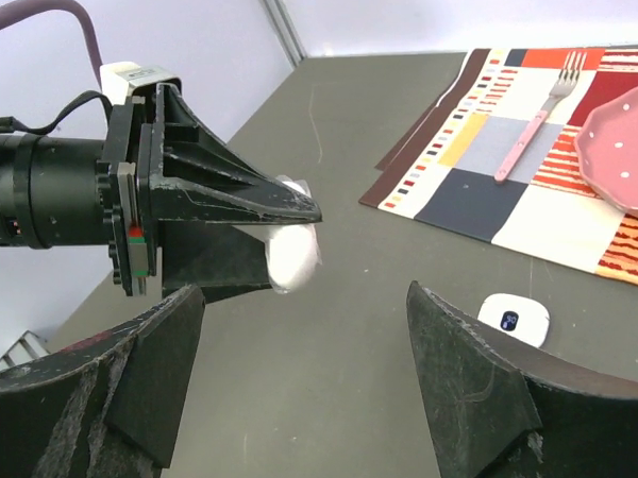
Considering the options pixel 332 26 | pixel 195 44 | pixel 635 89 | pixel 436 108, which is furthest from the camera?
pixel 332 26

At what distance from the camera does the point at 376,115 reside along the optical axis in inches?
25.18

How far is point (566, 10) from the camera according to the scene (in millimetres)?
556

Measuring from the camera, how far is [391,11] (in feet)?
2.299

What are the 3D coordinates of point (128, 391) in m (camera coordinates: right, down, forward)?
(-0.040, 0.032, 0.087)

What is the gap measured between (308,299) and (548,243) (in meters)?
0.248

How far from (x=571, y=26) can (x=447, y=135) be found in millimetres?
239

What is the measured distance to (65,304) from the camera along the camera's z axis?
2.186 feet

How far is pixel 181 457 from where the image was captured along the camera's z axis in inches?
15.99

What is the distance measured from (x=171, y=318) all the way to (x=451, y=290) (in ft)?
1.111

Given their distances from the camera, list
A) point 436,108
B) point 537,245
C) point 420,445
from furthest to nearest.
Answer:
point 436,108, point 537,245, point 420,445

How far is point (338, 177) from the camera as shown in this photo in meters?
0.581

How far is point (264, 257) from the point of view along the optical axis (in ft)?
0.782

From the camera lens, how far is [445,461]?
0.109 m

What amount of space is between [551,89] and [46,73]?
68.0cm

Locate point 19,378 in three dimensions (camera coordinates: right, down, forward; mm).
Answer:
(-51, 24, 70)

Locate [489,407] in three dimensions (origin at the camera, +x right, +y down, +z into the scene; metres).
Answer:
(0.034, 0.034, 0.083)

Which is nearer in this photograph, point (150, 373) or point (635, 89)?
point (150, 373)

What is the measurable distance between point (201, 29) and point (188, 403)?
2.044 ft

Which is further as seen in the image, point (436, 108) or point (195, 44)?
point (195, 44)

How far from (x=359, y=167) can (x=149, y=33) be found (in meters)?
0.416

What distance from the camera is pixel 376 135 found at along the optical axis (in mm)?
607

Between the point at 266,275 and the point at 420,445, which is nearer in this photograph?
the point at 266,275
